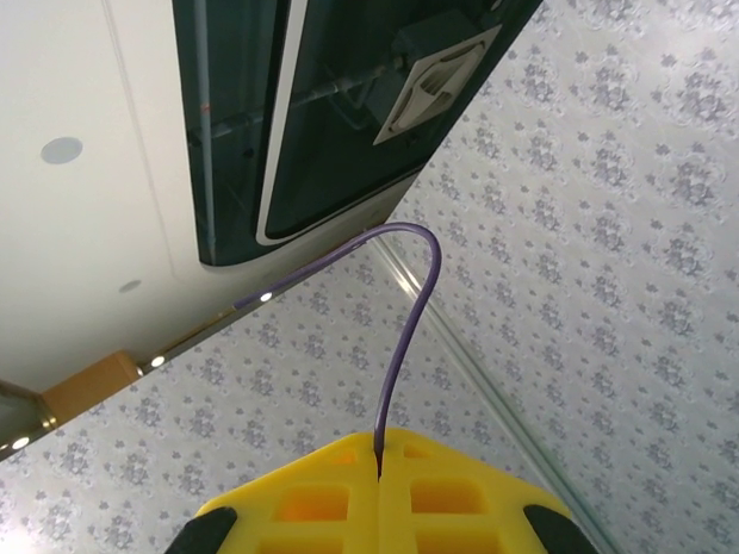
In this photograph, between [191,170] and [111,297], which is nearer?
[191,170]

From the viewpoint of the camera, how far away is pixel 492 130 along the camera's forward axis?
63.3 cm

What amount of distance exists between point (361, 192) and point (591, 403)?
3963 millimetres

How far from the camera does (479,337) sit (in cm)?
89.9

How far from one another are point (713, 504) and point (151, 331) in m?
3.85

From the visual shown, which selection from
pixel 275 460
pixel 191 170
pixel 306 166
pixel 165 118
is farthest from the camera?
pixel 306 166

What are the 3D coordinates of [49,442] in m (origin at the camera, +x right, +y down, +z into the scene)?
(-0.486, 0.252, 0.703)

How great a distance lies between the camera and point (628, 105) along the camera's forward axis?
1.579 feet

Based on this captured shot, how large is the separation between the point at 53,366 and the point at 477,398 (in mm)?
3281

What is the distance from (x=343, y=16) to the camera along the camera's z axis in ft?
8.63

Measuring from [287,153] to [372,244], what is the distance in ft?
8.28

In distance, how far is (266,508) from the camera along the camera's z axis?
65mm

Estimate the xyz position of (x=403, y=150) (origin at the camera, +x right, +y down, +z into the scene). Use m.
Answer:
(0.322, -1.194, 4.395)

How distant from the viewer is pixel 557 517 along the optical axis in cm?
6.0

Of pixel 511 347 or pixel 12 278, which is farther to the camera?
pixel 12 278

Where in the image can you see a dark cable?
[399,349]

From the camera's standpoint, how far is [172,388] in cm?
77.8

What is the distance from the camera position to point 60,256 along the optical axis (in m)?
2.25
